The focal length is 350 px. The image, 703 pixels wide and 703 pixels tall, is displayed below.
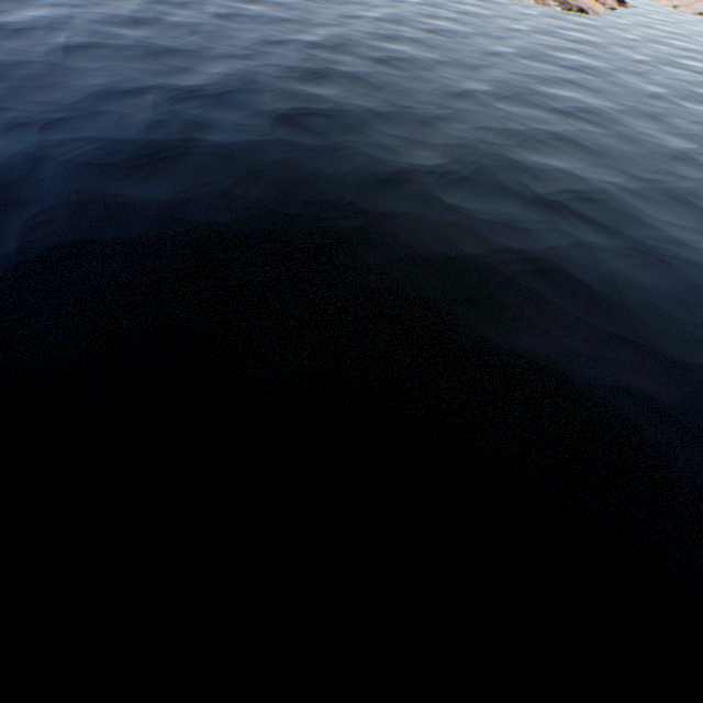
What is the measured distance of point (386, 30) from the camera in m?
46.6

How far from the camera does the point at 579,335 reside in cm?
1555

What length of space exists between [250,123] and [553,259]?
71.0 ft

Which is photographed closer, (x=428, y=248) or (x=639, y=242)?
(x=428, y=248)

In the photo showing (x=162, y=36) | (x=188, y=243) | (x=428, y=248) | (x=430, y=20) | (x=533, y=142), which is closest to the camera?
(x=188, y=243)

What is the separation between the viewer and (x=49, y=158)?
1873 centimetres

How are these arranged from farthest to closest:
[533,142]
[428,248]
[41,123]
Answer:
[533,142], [41,123], [428,248]

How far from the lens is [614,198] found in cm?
2430

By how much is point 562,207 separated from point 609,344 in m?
11.7

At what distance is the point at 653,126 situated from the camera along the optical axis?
35.5 m

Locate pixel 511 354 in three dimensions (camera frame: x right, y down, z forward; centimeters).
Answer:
(651, 11, 1431)

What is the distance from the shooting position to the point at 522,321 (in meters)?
15.7

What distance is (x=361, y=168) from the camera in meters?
22.4

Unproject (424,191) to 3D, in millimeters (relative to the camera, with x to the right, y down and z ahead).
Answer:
(4484, -9811, 21578)

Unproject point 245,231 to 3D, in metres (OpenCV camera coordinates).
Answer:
(-5.16, -5.85, 17.11)

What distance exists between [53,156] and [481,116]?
31671 mm

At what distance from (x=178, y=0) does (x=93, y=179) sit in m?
42.3

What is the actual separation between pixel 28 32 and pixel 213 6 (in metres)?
22.8

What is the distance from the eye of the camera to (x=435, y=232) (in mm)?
19016

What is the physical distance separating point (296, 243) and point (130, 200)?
8566mm

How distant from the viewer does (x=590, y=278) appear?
18250 mm

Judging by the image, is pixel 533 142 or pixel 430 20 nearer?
pixel 533 142

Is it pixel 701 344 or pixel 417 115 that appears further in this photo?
pixel 417 115
